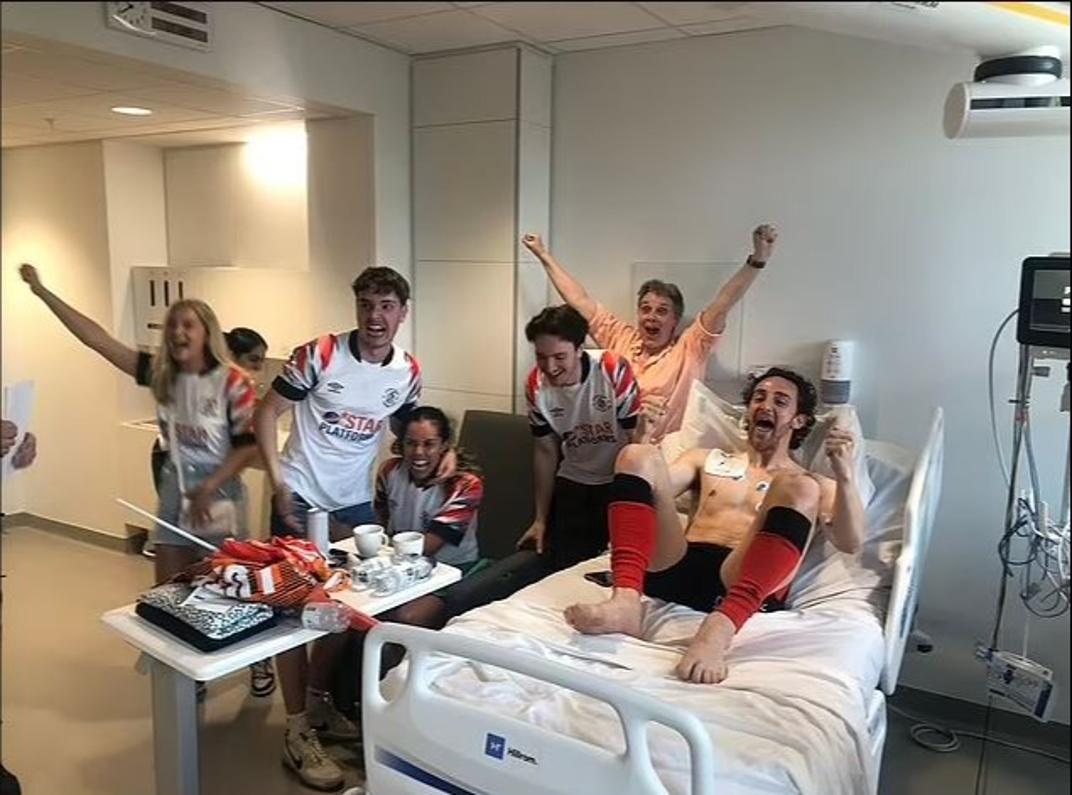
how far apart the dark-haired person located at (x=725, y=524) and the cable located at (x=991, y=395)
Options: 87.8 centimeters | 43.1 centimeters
87.8 centimeters
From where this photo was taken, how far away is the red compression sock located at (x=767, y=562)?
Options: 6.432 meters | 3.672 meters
3.672 meters
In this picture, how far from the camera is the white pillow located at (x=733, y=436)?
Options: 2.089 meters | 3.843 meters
3.843 meters
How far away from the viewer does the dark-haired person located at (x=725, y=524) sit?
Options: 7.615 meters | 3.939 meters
3.939 meters
